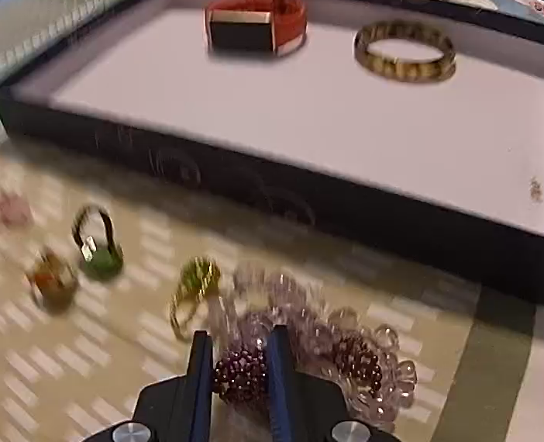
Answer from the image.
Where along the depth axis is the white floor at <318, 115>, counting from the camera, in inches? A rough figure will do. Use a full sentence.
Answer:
The white floor at <318, 115> appears at a camera distance of 9 inches.
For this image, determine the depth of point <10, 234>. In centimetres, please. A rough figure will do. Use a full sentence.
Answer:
Along the camera's viewing axis, point <10, 234> is 19 centimetres out.
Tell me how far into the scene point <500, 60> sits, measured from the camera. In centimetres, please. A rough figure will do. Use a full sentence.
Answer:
In this image, the depth of point <500, 60> is roughly 26 centimetres.
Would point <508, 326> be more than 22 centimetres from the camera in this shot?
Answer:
no
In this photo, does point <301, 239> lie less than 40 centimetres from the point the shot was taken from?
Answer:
yes
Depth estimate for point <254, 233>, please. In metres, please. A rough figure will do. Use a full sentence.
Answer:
In this image, the depth of point <254, 233> is roughly 0.18 metres.
